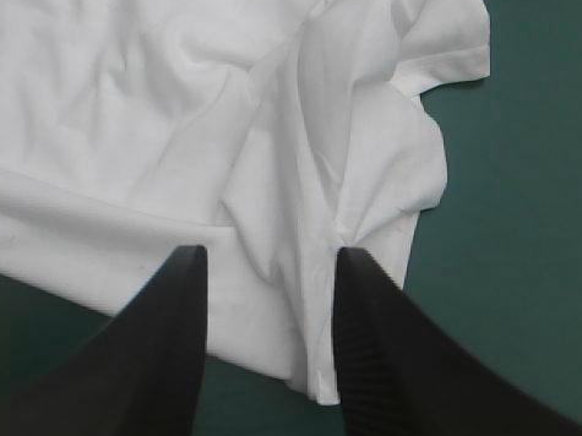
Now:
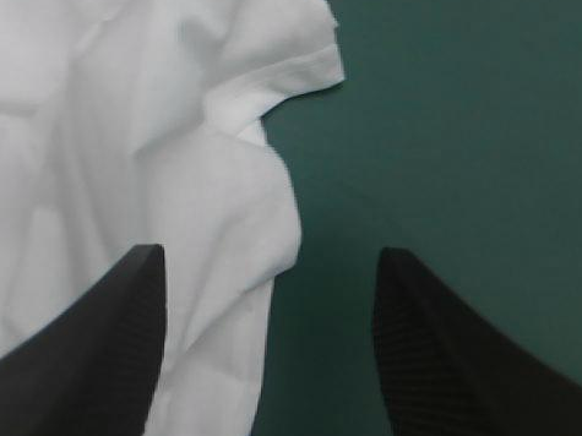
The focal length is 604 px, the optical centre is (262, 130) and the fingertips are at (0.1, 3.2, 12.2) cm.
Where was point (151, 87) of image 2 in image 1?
[370, 40]
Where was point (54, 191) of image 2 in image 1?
[268, 117]
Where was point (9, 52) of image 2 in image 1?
[237, 22]
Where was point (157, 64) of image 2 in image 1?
[375, 25]
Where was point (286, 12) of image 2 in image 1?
[455, 15]
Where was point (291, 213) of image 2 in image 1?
[441, 163]
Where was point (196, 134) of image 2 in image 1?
[383, 87]
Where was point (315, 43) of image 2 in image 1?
[474, 41]
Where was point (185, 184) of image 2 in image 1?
[370, 123]
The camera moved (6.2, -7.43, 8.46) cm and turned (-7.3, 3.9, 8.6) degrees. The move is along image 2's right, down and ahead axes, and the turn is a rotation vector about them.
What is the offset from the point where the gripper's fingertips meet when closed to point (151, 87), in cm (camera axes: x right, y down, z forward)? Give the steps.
Match in image 1: (370, 40)
Lens distortion: small
With the camera's turn undone = (370, 40) rotated by (7.3, -3.9, -8.6) degrees = (310, -52)
Disparity in x = 310 - 151 = 159 px
Pixels from centre = 310 - 262 = 48 px
Depth = (focal length · move right - pixels from centre · move ahead) / disparity = (604 · 6.2 - 48 · 8.46) / 159 = (3744.8 - 406.08) / 159 = 3338.72 / 159 = 21.0 cm
Right of the camera = (x - centre x) · depth / focal length = (151 - 262) · 21.0 / 604 = -3.9 cm
Down from the camera = (y - centre y) · depth / focal length = (87 - 130) · 21.0 / 604 = -1.5 cm
Offset = (right, down, depth) - fingertips = (-3.9, -1.5, 21.0) - (0.1, 3.2, 12.2) = (-4.0, -4.7, 8.8) cm
Between the fingers? no
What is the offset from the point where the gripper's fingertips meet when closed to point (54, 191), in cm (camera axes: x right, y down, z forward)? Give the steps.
Match in image 1: (268, 117)
Lens distortion: small
With the camera's turn undone = (268, 117) rotated by (7.3, -3.9, -8.6) degrees = (219, 42)
Disparity in x = 219 - 54 = 165 px
Pixels from centre = 219 - 262 = -43 px
Depth = (focal length · move right - pixels from centre · move ahead) / disparity = (604 · 6.2 - (-43) · 8.46) / 165 = (3744.8 - (-363.78)) / 165 = 4108.58 / 165 = 24.9 cm
Right of the camera = (x - centre x) · depth / focal length = (54 - 262) · 24.9 / 604 = -8.6 cm
Down from the camera = (y - centre y) · depth / focal length = (191 - 130) · 24.9 / 604 = 2.5 cm
Offset = (right, down, depth) - fingertips = (-8.6, 2.5, 24.9) - (0.1, 3.2, 12.2) = (-8.7, -0.7, 12.7) cm
Between the fingers? no
